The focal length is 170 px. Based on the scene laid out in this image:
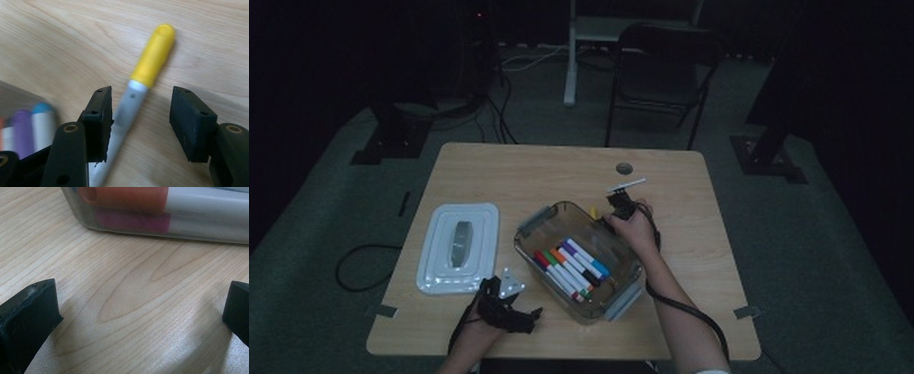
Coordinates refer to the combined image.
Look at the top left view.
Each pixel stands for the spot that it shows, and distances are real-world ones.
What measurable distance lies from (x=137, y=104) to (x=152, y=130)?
22mm

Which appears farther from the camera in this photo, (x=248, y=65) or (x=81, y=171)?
(x=248, y=65)

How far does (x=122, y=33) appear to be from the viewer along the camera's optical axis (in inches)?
5.71

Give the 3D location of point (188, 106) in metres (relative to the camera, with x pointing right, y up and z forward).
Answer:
(0.029, -0.006, 0.076)

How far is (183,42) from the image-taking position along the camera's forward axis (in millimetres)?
125

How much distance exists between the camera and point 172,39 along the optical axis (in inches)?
4.65

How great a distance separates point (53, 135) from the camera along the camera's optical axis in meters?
0.13

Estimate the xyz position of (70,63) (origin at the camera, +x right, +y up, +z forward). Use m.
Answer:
(-0.050, 0.028, 0.157)

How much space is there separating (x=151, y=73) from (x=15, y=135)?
116 mm

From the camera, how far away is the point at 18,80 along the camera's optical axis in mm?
176

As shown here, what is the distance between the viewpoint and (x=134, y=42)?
139mm

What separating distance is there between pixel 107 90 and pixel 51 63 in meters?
0.09

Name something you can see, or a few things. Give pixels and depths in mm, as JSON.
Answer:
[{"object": "yellow-capped grey marker pen", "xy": [143, 82], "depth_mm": 113}, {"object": "pale wooden desk", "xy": [233, 47], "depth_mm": 112}]

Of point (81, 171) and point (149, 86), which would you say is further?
point (149, 86)

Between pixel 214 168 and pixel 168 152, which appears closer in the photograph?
pixel 214 168

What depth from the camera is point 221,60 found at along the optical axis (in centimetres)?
11.3

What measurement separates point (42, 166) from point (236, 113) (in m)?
0.11

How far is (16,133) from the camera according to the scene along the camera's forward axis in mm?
133
